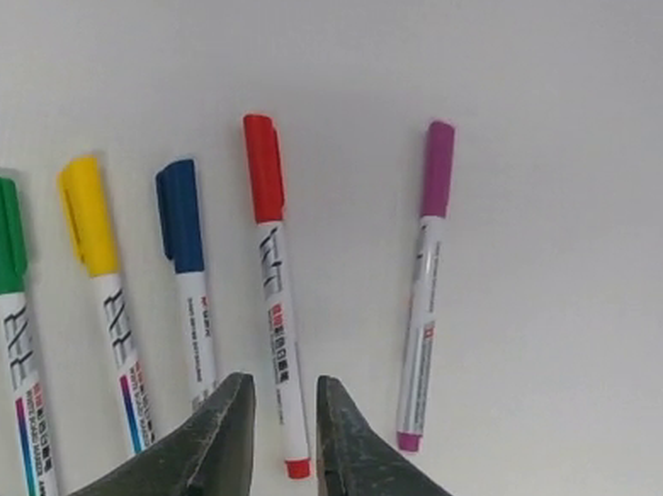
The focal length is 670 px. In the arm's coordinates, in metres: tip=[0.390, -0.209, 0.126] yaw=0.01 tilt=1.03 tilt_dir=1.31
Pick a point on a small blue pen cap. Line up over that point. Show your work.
Small blue pen cap: at (175, 184)
Spot straight below the gripper: (198, 388)
Gap right in the picture ≈ -0.013 m
Gap up in the picture ≈ 0.074 m
Picture right, in the arm's axes = (cos(yaw), sin(yaw)) = (cos(0.01), sin(0.01)) = (1.000, 0.010)
Picture up, in the arm's axes = (-sin(yaw), cos(yaw)) = (-0.010, 1.000)
Move = gap right × picture right + gap up × picture up = -0.013 × (1.000, 0.010) + 0.074 × (-0.010, 1.000) = (-0.014, 0.074) m
Goal = tip + move = (0.390, -0.209) + (-0.014, 0.074) = (0.376, -0.135) m
Length of the move = √((-0.014)² + 0.074²) = 0.075 m
Lined up before moving (within 0.02 m)? 0.075 ≥ 0.02, so no
